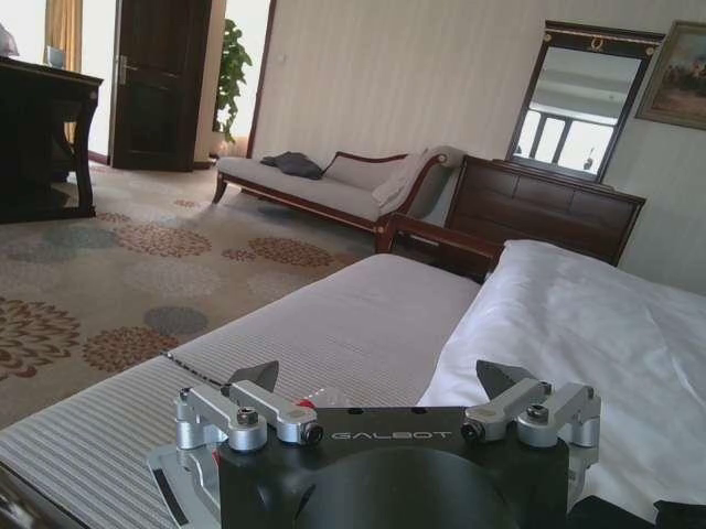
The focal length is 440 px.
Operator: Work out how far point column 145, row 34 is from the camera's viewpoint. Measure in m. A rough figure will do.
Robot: ~3.74 meters
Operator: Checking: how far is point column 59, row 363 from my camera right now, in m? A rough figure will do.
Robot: ~1.31 meters
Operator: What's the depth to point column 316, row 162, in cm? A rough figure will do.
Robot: ~399 centimeters
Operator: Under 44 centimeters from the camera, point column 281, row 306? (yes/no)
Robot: No
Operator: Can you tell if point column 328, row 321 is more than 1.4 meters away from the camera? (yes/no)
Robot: No
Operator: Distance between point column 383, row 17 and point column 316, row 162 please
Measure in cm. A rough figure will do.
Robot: ~131 centimeters
